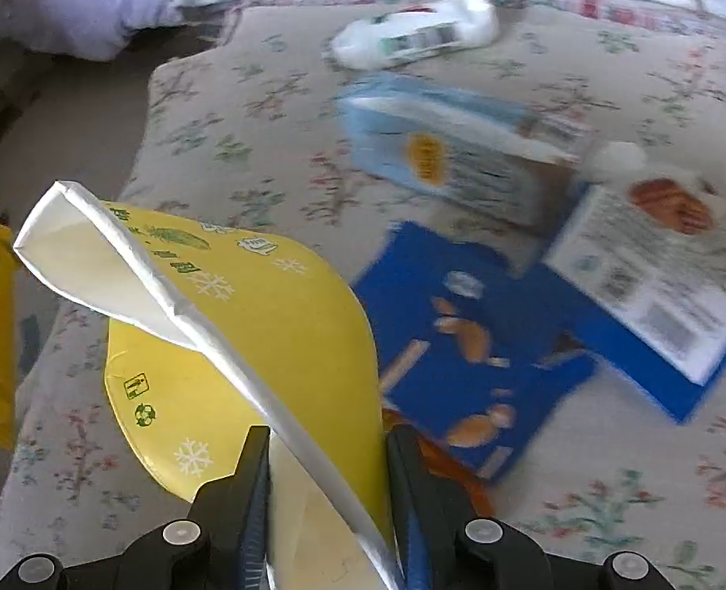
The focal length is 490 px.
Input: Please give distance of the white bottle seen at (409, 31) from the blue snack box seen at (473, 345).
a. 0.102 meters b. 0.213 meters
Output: b
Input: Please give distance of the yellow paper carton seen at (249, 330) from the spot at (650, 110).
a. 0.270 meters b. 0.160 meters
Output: a
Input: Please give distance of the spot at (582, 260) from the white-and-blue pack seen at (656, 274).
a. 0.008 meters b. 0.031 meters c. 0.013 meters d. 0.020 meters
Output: b
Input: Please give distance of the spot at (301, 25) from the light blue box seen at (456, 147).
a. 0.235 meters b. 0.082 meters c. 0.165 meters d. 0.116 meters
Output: a
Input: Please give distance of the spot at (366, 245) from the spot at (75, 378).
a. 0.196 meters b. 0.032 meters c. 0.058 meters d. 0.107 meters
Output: a
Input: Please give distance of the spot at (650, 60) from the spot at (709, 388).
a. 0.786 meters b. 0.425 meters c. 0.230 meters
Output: c
